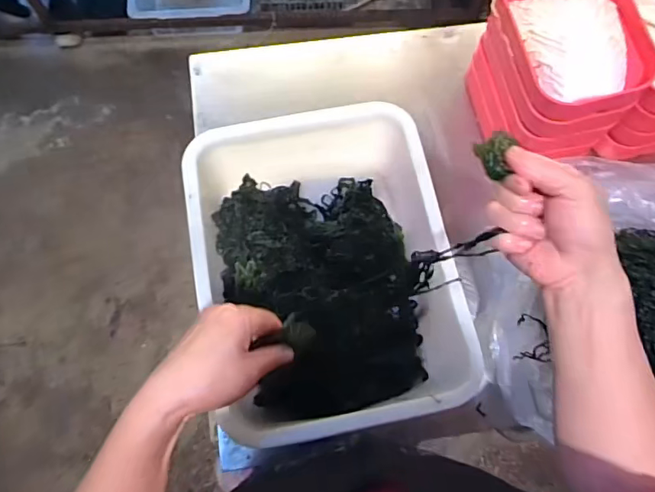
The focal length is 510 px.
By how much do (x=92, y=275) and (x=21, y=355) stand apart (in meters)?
0.26

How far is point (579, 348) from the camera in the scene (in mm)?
379

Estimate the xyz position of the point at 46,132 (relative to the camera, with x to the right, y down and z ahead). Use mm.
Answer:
(-834, -336, 1505)

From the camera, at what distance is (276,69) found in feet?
2.34

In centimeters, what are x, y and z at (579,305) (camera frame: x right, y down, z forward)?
(18.5, 4.3, 37.1)

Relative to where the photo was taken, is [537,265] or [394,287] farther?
[394,287]

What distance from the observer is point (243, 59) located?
71.2 cm

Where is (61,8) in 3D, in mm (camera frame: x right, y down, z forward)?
(-765, -684, 1459)

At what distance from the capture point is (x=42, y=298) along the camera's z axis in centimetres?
135.2

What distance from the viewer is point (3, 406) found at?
1271 millimetres

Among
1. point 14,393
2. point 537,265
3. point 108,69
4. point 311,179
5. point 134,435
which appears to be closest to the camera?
point 134,435

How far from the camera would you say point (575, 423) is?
38.9 cm

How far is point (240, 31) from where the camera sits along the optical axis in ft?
5.24

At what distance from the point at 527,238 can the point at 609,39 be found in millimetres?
289

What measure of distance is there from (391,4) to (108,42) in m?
0.89

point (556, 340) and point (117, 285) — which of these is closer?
point (556, 340)

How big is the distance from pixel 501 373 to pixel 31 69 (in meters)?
1.62

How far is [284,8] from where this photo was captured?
1.55 metres

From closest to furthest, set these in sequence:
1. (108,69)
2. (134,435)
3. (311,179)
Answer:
(134,435) → (311,179) → (108,69)

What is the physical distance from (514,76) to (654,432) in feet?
1.24

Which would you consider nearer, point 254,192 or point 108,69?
point 254,192

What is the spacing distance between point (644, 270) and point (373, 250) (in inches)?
10.93

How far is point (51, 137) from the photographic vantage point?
4.928ft
